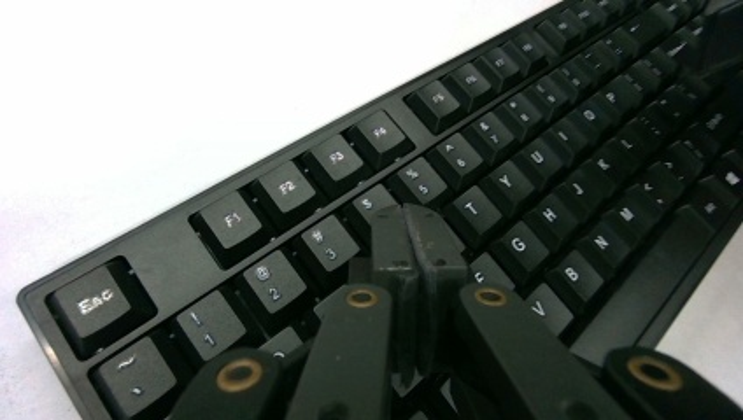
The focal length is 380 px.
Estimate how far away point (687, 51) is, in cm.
19.1
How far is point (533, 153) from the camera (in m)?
0.142
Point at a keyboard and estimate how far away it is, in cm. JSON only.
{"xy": [561, 139], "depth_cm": 14.8}
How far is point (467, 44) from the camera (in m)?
0.194
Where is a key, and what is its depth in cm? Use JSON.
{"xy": [102, 305], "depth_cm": 9.3}
